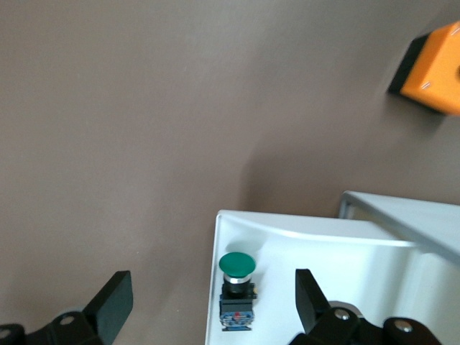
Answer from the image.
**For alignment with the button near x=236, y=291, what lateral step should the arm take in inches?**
right by 0.7in

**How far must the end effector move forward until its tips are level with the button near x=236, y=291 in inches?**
about 4.5in

